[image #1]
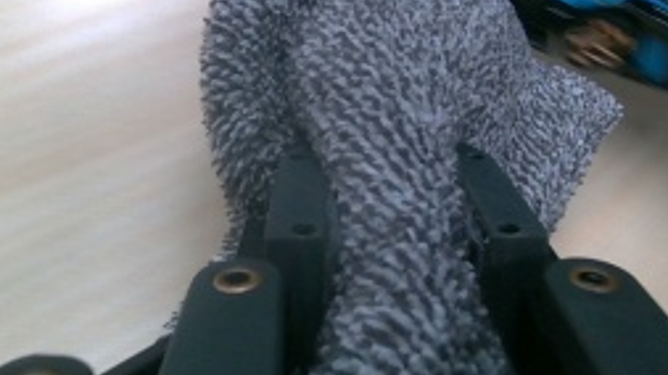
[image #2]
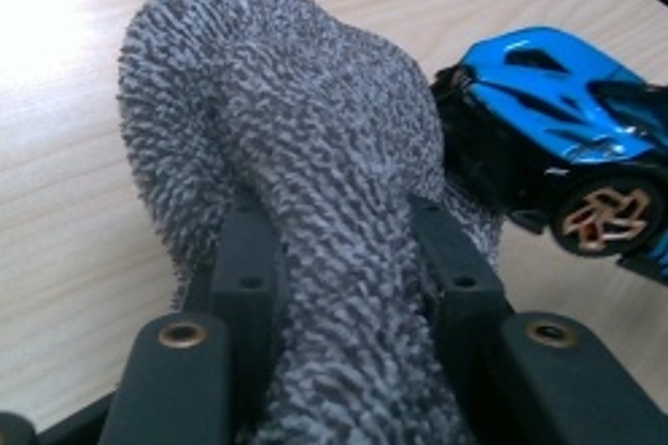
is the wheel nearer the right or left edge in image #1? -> right
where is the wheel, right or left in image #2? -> right
